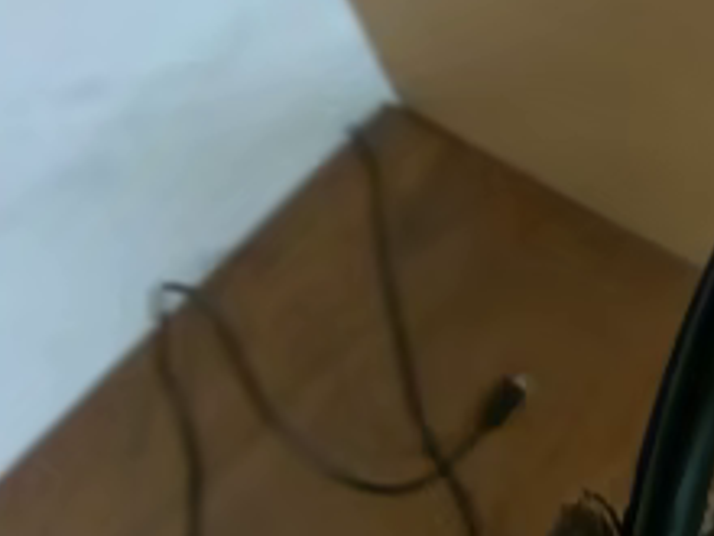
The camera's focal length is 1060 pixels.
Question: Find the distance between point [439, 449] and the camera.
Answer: 59.5 centimetres from the camera.

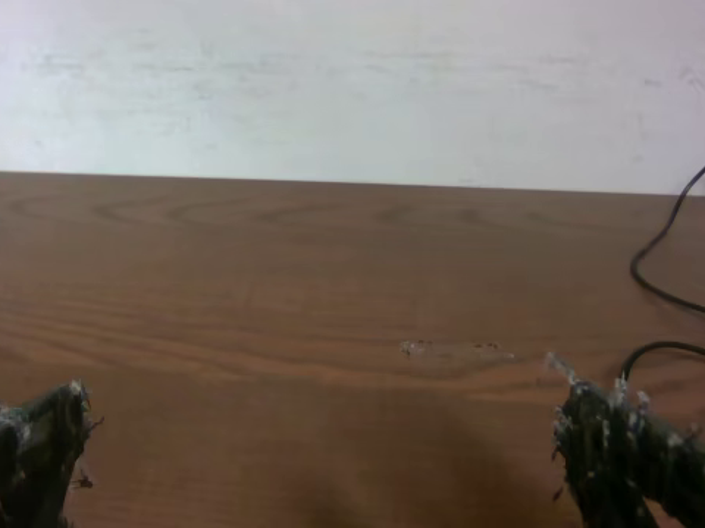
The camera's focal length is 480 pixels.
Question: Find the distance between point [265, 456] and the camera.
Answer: 27.5 centimetres from the camera.

